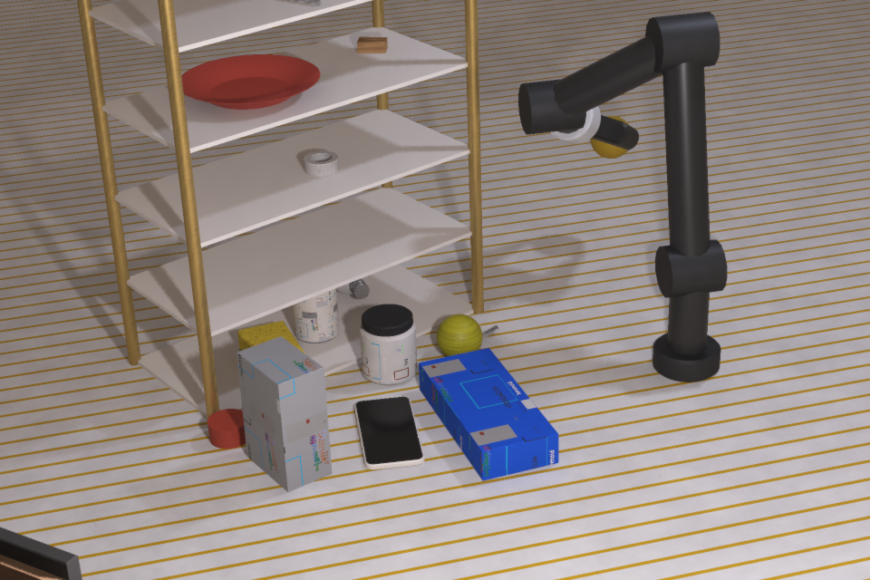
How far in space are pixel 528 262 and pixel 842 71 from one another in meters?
1.09

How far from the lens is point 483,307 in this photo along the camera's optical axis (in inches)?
94.28

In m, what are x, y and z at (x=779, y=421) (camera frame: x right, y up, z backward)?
(0.462, -0.177, -2.102)

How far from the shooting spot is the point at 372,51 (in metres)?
2.25

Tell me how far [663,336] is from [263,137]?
1.11 metres

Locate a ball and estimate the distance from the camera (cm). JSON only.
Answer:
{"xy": [459, 335], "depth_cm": 223.2}

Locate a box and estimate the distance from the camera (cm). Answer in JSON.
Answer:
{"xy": [488, 414], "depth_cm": 205.7}

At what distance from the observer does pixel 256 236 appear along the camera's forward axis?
7.679 ft

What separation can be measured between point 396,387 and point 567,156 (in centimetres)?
86.2

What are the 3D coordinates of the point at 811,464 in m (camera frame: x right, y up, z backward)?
(0.483, -0.224, -2.012)

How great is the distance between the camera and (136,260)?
2595 mm

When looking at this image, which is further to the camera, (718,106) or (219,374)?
(718,106)

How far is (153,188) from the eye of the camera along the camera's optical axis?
2.19 m

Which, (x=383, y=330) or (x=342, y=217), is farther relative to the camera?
(x=342, y=217)

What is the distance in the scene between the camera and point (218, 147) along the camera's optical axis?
3.02 metres

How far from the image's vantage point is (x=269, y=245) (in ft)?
7.59

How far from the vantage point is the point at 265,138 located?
3.05 m

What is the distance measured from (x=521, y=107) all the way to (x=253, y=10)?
0.42 metres
